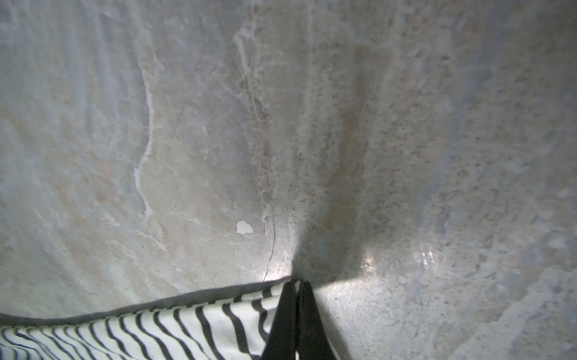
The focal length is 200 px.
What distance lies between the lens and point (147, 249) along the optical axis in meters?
0.117

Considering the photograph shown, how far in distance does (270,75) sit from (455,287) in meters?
0.106

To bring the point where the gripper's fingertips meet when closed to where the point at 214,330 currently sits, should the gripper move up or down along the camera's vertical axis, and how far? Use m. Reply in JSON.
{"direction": "down", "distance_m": 0.034}

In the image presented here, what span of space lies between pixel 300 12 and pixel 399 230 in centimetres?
8.1

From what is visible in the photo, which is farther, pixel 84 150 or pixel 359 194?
pixel 84 150

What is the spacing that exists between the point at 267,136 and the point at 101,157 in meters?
0.092

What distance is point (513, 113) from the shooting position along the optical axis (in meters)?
0.061

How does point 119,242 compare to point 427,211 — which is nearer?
point 427,211

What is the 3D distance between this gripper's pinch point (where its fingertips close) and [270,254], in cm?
1.9

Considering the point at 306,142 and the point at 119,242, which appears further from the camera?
the point at 119,242

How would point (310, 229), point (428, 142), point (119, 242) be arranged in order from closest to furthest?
point (428, 142) < point (310, 229) < point (119, 242)

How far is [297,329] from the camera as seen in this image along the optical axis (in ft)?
0.231

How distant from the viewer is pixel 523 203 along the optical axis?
67 mm

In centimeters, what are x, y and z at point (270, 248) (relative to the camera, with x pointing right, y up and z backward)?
(-1.2, -3.2, -9.6)

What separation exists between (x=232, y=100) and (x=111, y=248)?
0.121 meters

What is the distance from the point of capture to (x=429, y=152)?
2.71 inches

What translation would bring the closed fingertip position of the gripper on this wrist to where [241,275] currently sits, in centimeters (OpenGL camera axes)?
(-2.7, 0.2, -1.1)

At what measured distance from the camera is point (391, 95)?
2.61 inches

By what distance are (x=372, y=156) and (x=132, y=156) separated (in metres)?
0.110

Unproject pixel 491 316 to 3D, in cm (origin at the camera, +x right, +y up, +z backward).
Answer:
(7.9, -5.3, -8.1)

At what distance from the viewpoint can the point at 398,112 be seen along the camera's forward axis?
67mm

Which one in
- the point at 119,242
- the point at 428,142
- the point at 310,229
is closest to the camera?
the point at 428,142

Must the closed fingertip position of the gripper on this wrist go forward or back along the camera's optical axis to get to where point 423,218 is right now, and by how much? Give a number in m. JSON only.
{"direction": "back", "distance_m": 0.018}

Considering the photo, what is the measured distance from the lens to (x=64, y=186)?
0.117m

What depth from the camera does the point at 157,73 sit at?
0.083 metres

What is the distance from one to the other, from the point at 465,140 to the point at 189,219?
0.390 ft

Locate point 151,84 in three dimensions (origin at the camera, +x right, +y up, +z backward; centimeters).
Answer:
(-6.0, 3.6, -8.5)
